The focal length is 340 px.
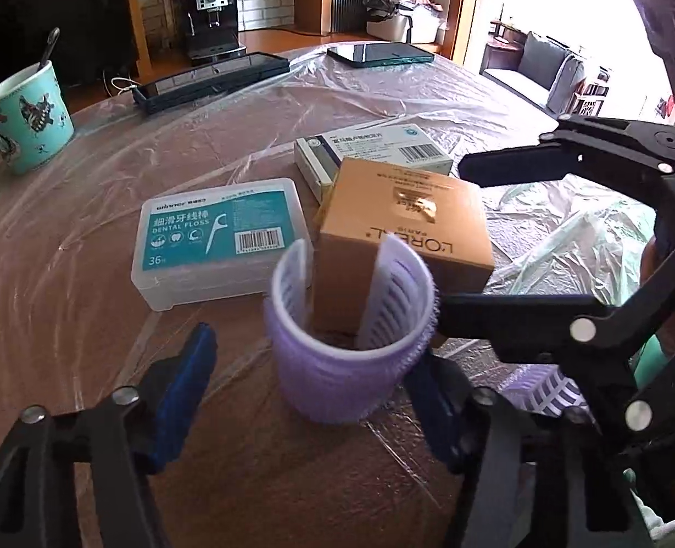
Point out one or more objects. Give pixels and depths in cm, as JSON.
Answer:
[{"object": "plastic-covered table", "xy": [32, 330], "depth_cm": 12.0}, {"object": "black remote", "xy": [213, 79], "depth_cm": 26.3}, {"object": "dental floss box", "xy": [218, 237], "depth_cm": 13.8}, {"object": "phone", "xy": [378, 52], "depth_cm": 36.3}, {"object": "white medicine box", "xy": [372, 149], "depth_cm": 20.1}, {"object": "teal mug", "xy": [26, 115], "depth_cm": 16.3}]

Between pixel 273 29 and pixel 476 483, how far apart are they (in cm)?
186.5

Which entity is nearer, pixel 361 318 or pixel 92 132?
pixel 361 318

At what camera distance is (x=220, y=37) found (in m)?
1.00

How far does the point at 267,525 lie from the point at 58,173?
0.28m

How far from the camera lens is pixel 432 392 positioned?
3.44 inches

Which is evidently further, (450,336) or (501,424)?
(450,336)

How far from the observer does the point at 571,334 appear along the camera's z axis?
0.07m

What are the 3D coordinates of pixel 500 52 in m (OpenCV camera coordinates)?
(1.245, -1.569, 1.868)

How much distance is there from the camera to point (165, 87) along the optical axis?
10.09 inches

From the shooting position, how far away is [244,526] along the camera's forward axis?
0.306 feet

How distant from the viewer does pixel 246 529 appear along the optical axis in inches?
3.65

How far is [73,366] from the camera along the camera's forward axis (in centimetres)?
11.6

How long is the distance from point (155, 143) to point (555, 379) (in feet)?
0.99

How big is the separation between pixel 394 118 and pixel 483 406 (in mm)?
247

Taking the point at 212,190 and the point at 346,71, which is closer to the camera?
the point at 212,190

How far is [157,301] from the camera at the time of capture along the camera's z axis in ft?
0.45

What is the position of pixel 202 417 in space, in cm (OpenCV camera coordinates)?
(-5.1, 5.7, 11.6)
